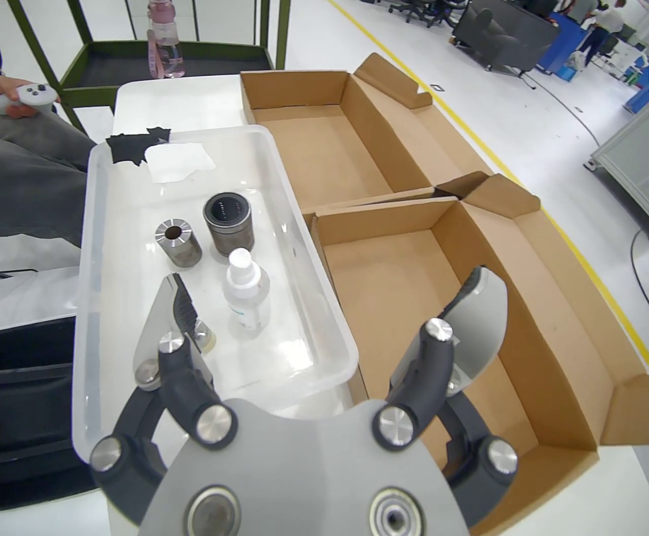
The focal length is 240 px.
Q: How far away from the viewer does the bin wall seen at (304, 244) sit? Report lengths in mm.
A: The depth is 232 mm.
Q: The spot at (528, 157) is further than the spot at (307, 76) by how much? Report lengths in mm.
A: Approximately 1285 mm.
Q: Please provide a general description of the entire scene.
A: A two-fingered gripper extends over a work surface holding a translucent tub and two open brown boxes. The tub contains a small white-capped bottle and several metallic cylindrical objects. Behind them are a green-framed cart, a pale floor and, in the distance, furniture and a person.
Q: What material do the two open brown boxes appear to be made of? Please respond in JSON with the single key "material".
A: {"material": "cardboard"}
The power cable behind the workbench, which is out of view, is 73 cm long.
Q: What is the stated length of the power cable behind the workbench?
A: 73 cm
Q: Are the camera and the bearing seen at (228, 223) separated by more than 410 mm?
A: Nope
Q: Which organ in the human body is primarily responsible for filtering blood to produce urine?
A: The kidney
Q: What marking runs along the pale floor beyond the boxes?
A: A yellow line
